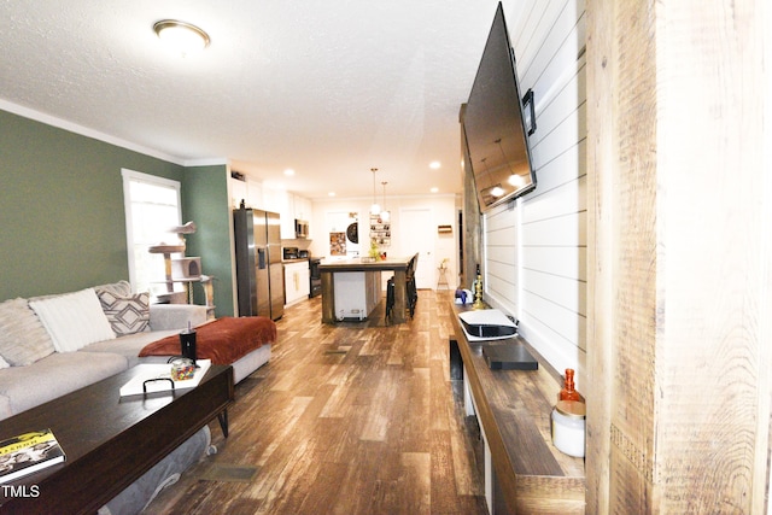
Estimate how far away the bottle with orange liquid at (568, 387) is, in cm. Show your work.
Edges: (569, 368), (569, 401)
Actual size ≈ 9.0 cm
Size in pixels = 401 − 368 = 33 px
Focal length ≈ 340 px
Depth = focal length × actual size ÷ size in pixels = 340 × 9.0 ÷ 33 = 92.7 cm
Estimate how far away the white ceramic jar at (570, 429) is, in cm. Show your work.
Edges: (568, 400), (568, 456)
Actual size ≈ 13.8 cm
Size in pixels = 456 − 400 = 56 px
Depth = focal length × actual size ÷ size in pixels = 340 × 13.8 ÷ 56 = 83.8 cm
